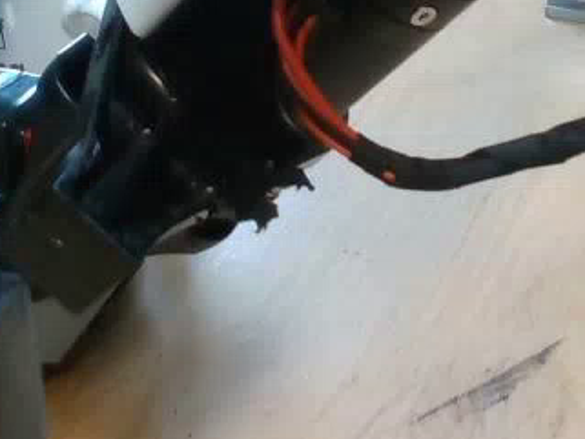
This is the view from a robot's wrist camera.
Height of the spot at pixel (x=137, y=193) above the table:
6.4 in
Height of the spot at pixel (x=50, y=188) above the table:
6.3 in
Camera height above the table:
12.1 in
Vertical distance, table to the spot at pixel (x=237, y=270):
0.0 in
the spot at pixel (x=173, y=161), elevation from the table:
6.8 in
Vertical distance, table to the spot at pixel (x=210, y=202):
6.3 in
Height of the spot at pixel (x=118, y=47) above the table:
7.7 in
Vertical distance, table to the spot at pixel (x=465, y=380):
0.0 in
